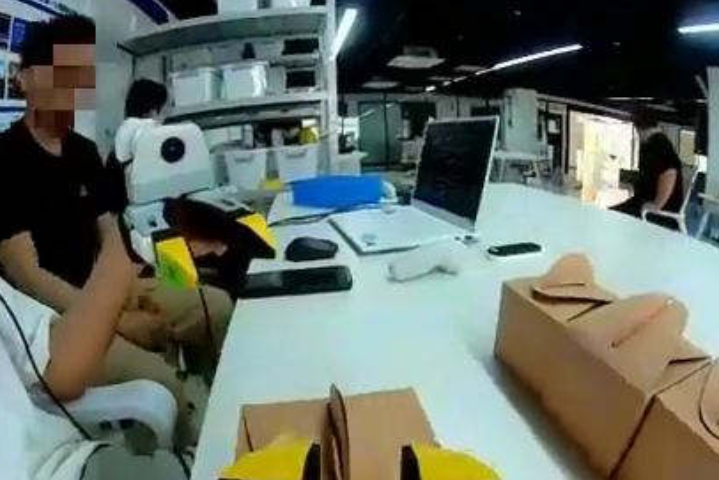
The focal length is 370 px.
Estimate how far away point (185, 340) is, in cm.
90.3
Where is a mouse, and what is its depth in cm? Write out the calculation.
Pixel: (314, 248)
Opposite edges: (286, 248), (337, 248)
Size in pixels = 337 - 286 = 51 px
Physical size ≈ 9.6 cm
Distance from the camera = focal length * physical size / size in pixels = 370 * 9.6 / 51 = 69.6 cm
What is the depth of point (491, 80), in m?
5.04
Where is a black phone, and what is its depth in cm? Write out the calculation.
Pixel: (296, 278)
Opposite edges: (244, 285), (352, 277)
Size in pixels = sqrt((352 - 244)^2 + (285 - 277)^2) = 108 px
Physical size ≈ 16.6 cm
Distance from the camera = focal length * physical size / size in pixels = 370 * 16.6 / 108 = 56.9 cm
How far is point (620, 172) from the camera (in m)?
4.02
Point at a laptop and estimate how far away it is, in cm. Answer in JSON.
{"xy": [434, 185], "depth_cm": 91.3}
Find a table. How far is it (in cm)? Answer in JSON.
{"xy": [371, 339], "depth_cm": 41.1}
